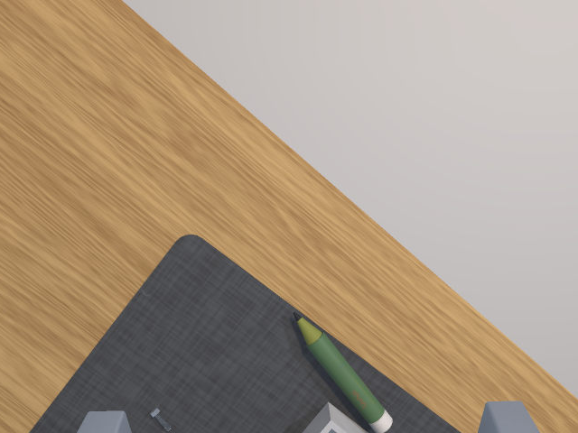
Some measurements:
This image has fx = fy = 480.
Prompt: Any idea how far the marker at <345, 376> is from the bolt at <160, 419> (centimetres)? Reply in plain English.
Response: The distance is about 14.4 centimeters.

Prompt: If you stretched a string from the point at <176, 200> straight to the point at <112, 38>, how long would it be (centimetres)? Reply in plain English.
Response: I get 12.4 centimeters.

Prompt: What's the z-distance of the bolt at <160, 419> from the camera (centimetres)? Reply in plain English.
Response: 36.9 centimeters from the camera.

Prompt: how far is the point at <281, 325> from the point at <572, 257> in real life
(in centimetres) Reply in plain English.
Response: It's about 85.5 centimeters.

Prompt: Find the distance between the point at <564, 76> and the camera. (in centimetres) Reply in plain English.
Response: Estimated at 94.7 centimeters.

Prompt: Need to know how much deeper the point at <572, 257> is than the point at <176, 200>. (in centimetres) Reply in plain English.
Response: by 61.8 centimeters

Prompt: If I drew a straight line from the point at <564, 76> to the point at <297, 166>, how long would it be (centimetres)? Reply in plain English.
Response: It comes to 84.3 centimeters.

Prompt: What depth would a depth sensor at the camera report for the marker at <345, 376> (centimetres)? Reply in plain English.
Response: It's roughly 35.3 centimeters from the lens.

